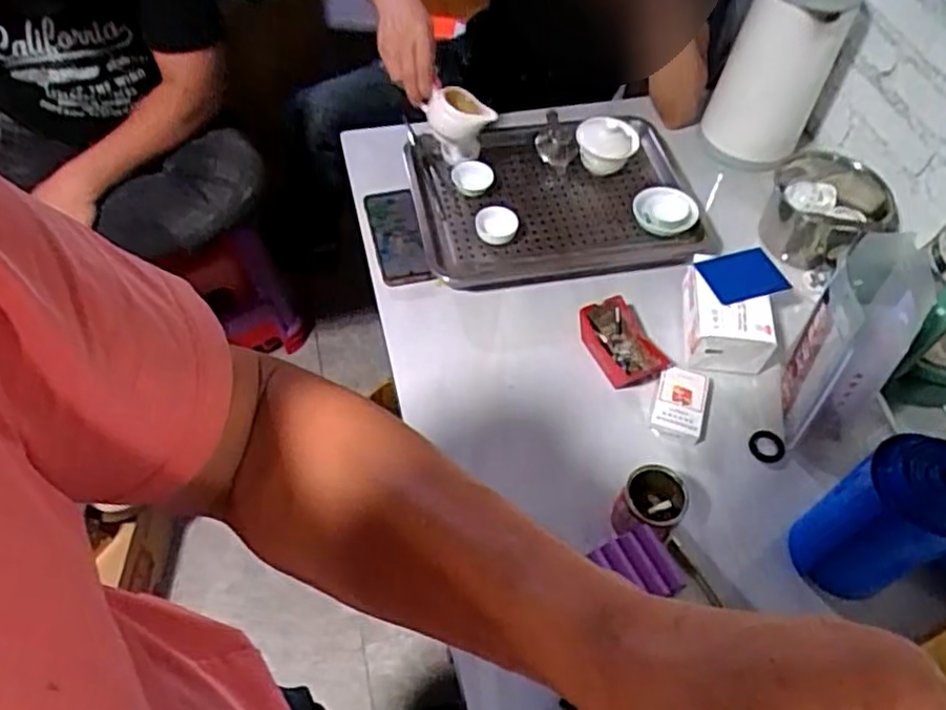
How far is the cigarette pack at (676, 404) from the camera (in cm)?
81.3
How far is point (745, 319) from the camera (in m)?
0.819
